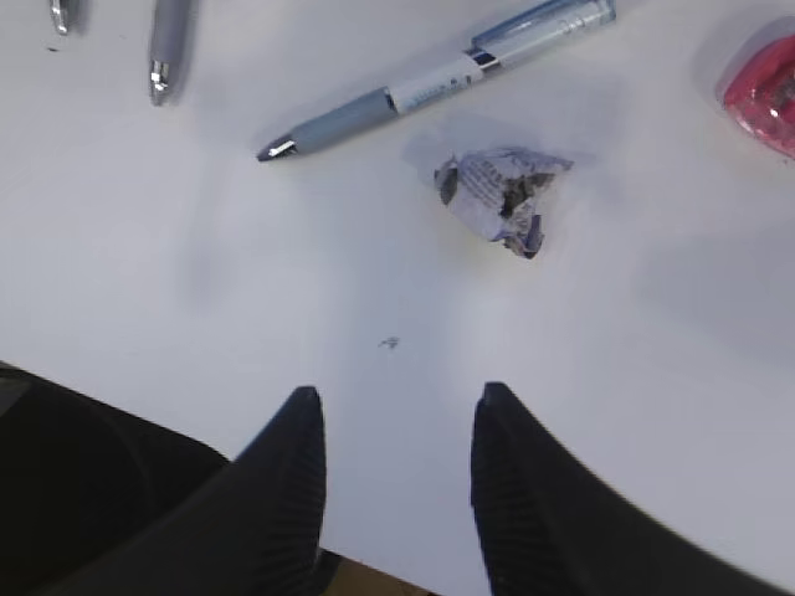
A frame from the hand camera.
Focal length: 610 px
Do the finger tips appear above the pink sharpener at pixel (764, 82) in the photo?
No.
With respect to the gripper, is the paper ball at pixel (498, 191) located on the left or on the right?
Right.
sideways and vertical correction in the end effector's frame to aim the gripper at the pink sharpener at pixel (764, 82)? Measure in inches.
Right: 5.0 inches, up: 1.8 inches.
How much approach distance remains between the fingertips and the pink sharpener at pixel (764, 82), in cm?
11.4 centimetres.
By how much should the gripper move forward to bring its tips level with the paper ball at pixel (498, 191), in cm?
10.2 centimetres.
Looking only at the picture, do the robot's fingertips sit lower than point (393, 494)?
No.
